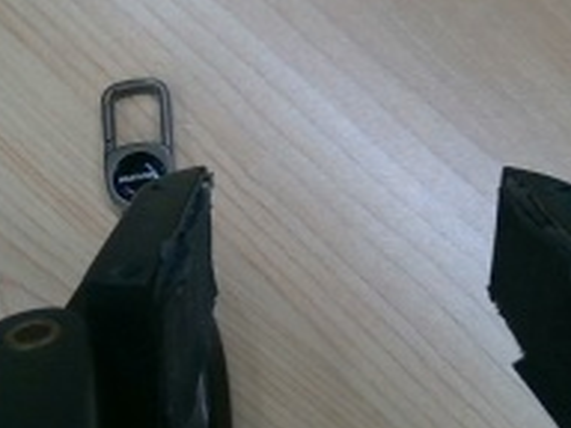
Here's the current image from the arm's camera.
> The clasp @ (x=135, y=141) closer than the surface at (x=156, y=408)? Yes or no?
no
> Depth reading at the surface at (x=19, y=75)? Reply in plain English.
It's roughly 20.8 centimetres from the lens.
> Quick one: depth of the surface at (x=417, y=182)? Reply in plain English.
Roughly 20.2 centimetres from the viewpoint.
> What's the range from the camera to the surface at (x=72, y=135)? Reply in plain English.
That's 20.5 centimetres.
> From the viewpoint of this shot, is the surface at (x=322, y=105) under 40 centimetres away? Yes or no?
yes
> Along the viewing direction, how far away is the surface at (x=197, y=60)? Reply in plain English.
Close to 20.8 centimetres.
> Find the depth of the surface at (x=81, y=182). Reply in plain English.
The surface at (x=81, y=182) sits about 20.2 centimetres away.
